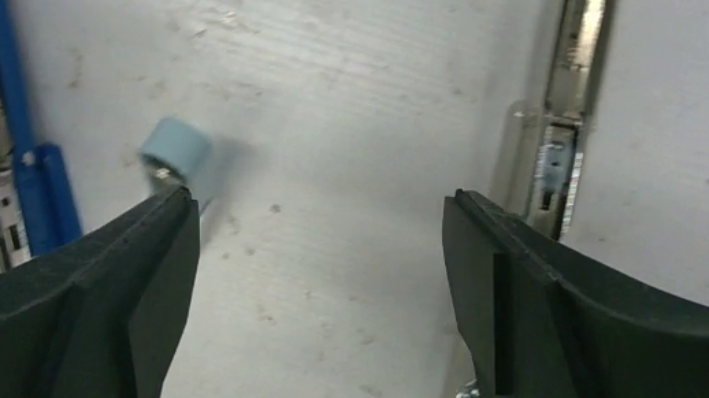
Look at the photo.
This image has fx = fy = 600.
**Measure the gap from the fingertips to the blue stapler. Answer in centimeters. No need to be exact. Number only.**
17

